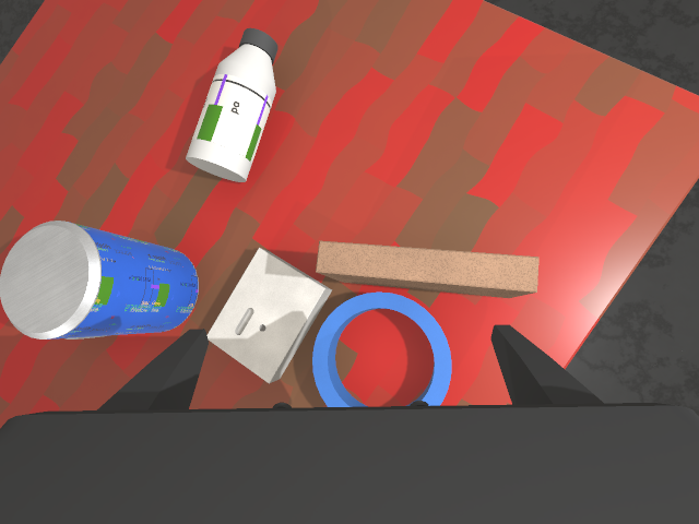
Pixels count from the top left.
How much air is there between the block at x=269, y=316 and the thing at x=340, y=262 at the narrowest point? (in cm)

1.0 centimeters

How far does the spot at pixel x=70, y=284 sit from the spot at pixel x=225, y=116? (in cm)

15.9 centimeters

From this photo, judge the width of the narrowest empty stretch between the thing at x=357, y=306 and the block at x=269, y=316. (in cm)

1.3 centimeters

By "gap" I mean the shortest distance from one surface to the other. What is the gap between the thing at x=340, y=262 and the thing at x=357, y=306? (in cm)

0.6 centimeters

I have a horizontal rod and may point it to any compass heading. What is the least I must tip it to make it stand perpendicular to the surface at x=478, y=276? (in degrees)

90°

